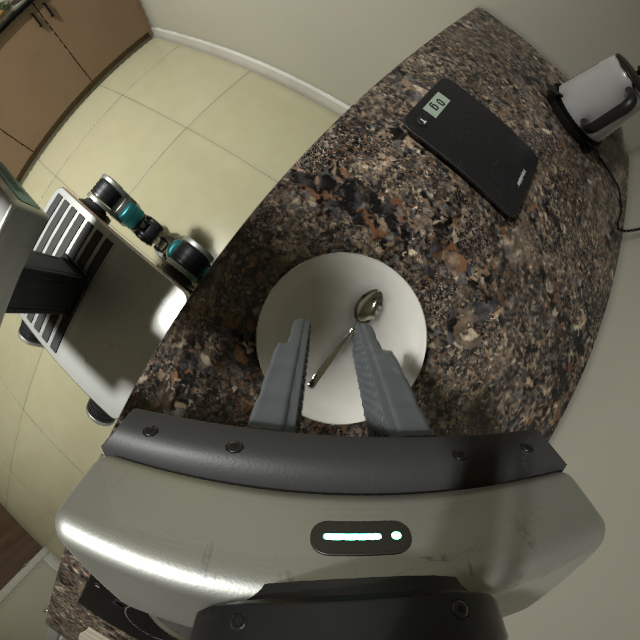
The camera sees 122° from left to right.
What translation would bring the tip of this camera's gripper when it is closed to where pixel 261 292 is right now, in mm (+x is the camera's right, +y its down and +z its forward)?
(-77, -44, 139)

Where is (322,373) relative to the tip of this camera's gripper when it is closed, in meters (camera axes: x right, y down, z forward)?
(-0.005, 0.050, 0.137)

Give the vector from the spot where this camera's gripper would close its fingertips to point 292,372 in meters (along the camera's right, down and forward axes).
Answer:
(-0.020, 0.011, -0.079)

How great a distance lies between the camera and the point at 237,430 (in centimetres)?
7.4

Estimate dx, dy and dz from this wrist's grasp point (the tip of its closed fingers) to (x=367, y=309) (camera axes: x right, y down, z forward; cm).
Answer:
(4.8, -2.4, 14.2)

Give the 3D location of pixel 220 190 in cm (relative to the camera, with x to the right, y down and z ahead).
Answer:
(-43.9, -57.2, 119.3)

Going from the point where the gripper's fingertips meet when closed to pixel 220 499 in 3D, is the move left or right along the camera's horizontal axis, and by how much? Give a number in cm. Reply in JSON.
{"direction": "left", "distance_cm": 2.8}

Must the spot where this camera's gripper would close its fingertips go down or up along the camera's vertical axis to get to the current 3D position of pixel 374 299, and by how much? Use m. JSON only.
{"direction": "up", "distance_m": 0.036}

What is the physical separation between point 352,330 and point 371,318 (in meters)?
0.03

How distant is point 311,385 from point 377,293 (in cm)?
13.2

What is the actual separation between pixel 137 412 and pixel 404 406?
93mm

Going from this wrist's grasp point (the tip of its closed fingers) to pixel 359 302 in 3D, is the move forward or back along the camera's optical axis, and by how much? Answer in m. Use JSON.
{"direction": "forward", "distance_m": 0.138}

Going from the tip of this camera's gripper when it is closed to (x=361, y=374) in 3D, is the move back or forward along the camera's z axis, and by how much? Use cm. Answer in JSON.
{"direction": "back", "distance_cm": 4.8}

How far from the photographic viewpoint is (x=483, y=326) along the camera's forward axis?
375 millimetres

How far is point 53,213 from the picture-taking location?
1.746 ft

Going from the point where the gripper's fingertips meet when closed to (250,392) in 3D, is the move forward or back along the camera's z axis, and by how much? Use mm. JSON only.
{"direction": "forward", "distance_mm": 138}

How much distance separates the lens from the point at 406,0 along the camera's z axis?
50.0 cm

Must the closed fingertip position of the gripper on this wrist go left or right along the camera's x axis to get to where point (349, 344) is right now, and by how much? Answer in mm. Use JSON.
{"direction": "right", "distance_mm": 26}

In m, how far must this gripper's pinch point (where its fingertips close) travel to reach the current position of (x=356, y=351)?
0.02

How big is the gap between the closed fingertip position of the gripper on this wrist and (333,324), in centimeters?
14.1
